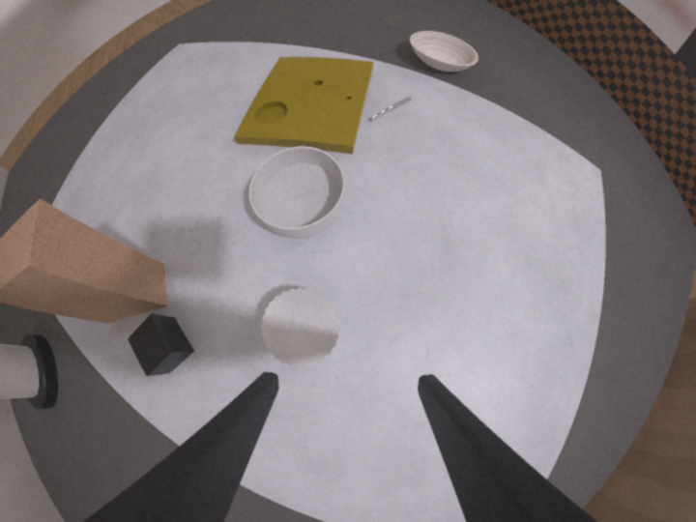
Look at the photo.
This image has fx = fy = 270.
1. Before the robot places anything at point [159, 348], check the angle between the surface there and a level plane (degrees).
0
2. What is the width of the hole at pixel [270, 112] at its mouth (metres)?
0.03
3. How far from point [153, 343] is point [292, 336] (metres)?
0.10
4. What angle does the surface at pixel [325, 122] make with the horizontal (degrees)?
0
